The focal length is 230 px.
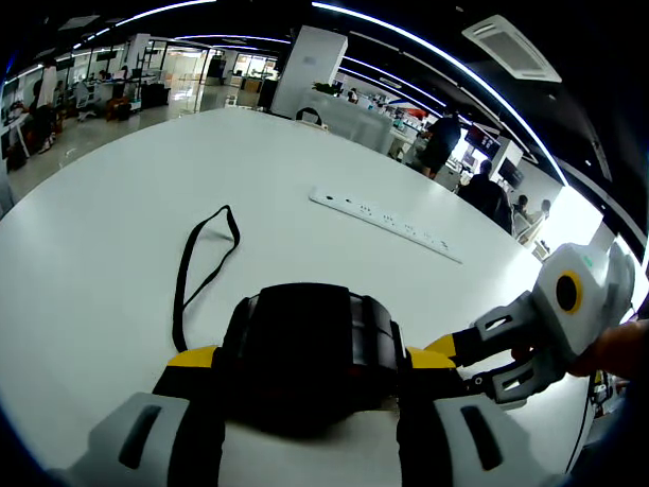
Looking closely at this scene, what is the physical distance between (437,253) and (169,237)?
14.85 inches

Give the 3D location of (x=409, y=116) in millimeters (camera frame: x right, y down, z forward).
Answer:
(2254, -3352, 4897)

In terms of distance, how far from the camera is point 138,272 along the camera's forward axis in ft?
0.442

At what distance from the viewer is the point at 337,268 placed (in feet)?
0.742

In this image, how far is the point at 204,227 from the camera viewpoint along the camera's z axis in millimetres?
202

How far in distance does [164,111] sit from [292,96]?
2.600 metres

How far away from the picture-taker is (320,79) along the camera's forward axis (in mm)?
3780

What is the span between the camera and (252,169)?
13.10 inches

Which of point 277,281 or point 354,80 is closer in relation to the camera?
point 277,281

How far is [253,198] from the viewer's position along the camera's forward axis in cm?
27.0

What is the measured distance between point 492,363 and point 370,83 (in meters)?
6.627

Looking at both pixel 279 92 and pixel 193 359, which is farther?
pixel 279 92

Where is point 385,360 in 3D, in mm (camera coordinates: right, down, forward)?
(23, 43, 73)

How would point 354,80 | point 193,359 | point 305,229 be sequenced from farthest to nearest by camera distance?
point 354,80, point 305,229, point 193,359

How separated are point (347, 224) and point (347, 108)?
0.780 m

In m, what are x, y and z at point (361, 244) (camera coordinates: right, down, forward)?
(0.045, 0.001, 0.276)

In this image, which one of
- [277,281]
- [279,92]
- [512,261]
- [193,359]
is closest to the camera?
[193,359]

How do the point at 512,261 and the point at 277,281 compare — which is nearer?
the point at 277,281

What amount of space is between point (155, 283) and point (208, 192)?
0.479ft

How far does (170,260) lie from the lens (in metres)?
0.158

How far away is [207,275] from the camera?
6.45 inches

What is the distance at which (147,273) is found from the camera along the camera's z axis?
13.9 cm

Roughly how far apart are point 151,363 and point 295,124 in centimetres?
82.6
